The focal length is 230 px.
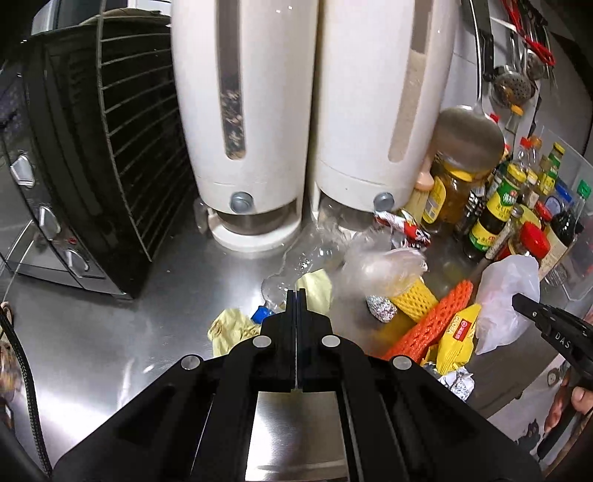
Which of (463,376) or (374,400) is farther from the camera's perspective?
(463,376)

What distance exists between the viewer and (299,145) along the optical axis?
0.822 feet

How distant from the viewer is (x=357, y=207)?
286mm

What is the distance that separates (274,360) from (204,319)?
0.206 m

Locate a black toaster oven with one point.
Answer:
[74, 193]

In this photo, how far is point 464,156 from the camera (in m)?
0.249

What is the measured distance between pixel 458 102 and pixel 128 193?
585 mm

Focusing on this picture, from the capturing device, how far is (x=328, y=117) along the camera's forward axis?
0.237 meters

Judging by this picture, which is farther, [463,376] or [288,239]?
[288,239]

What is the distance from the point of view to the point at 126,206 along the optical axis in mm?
217

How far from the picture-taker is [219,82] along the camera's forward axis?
158mm

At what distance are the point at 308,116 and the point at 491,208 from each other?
0.312 m

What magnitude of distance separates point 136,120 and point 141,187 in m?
0.091

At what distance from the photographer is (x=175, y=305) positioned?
253mm

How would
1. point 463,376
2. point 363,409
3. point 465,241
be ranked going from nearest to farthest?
point 363,409
point 463,376
point 465,241

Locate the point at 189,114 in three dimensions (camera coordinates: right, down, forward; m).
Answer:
(-0.110, -0.128, 0.191)

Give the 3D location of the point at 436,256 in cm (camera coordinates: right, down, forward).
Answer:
(23.5, 3.0, 32.9)

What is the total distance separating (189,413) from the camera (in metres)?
0.047
